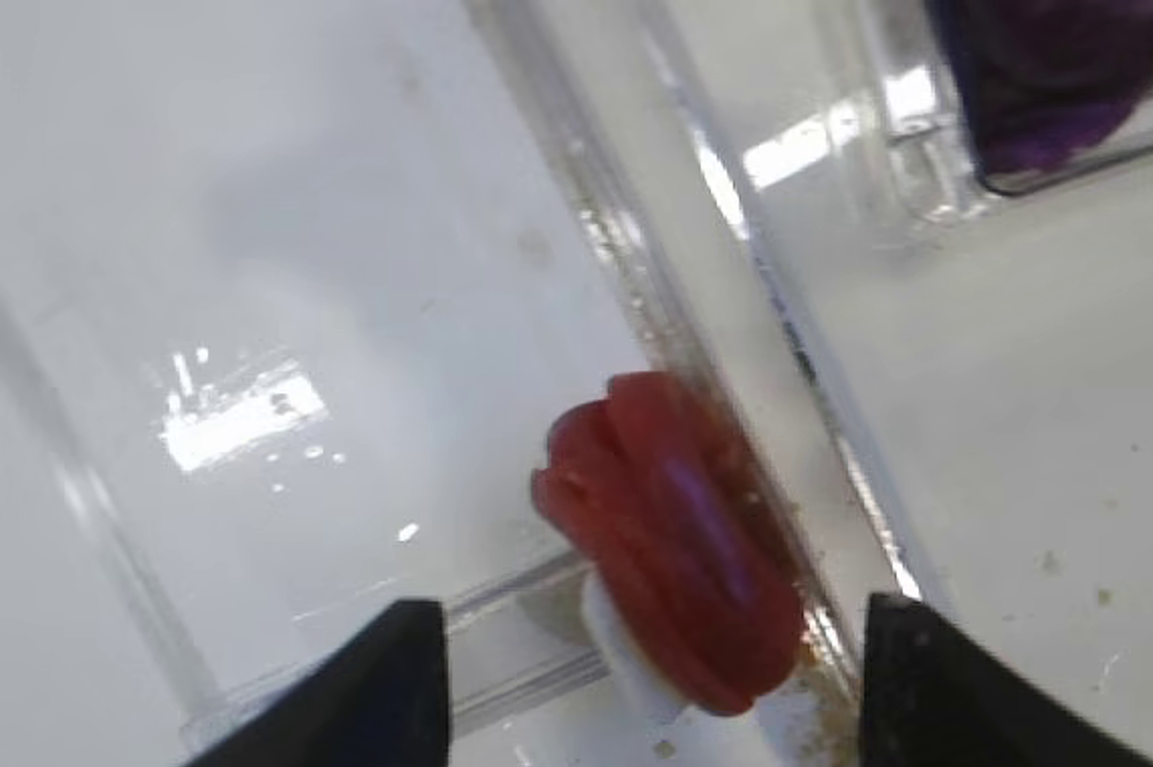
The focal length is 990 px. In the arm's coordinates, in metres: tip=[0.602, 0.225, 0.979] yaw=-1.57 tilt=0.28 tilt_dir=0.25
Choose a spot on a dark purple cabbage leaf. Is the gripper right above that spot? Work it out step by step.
Dark purple cabbage leaf: pixel (1053, 71)
Where the gripper would land: (680, 523)
Error right in the picture ≈ 0.086 m
Error up in the picture ≈ 0.102 m
Picture right, in the arm's axes = (cos(yaw), sin(yaw)) = (cos(-1.57), sin(-1.57)) = (0.001, -1.000)
Picture up, in the arm's axes = (-sin(yaw), cos(yaw)) = (1.000, 0.001)
Move = error right × picture right + error up × picture up = 0.086 × (0.001, -1.000) + 0.102 × (1.000, 0.001) = (0.102, -0.086) m
Target = tip + move = (0.602, 0.225) + (0.102, -0.086) = (0.704, 0.139) m
Length of the move = √(0.102² + (-0.086)²) = 0.133 m
Lined up (within 0.02 m)? 0.133 ≥ 0.02, so no
